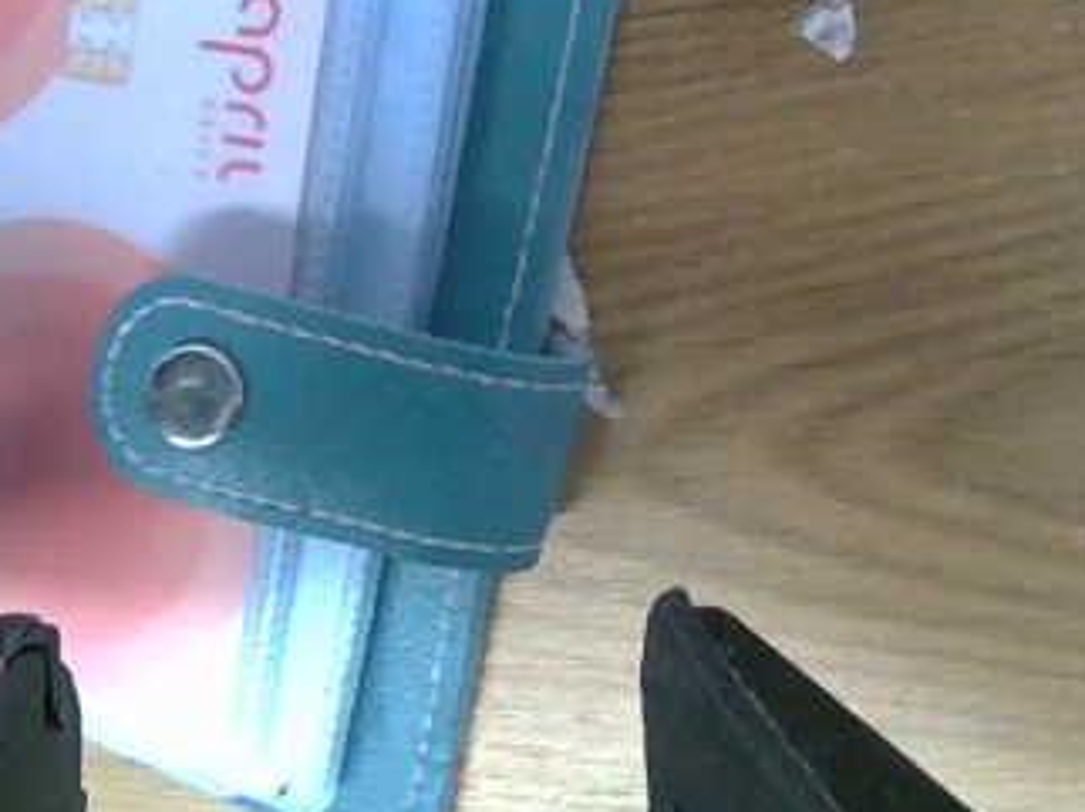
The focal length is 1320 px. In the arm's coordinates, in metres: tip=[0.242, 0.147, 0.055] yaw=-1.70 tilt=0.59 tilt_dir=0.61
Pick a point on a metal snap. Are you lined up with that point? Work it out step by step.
Metal snap: at (197, 389)
Spot straight below the gripper: (494, 576)
Offset right in the picture ≈ -0.025 m
Offset up in the picture ≈ 0.017 m
Picture right, in the arm's axes = (cos(yaw), sin(yaw)) = (cos(-1.70), sin(-1.70)) = (-0.129, -0.992)
Picture up, in the arm's axes = (-sin(yaw), cos(yaw)) = (0.992, -0.129)
Move = offset right × picture right + offset up × picture up = -0.025 × (-0.129, -0.992) + 0.017 × (0.992, -0.129) = (0.020, 0.023) m
New position = tip + move = (0.242, 0.147) + (0.020, 0.023) = (0.262, 0.170) m
Length of the move = √(0.020² + 0.023²) = 0.030 m
Lined up (within 0.02 m)? 0.030 ≥ 0.02, so no
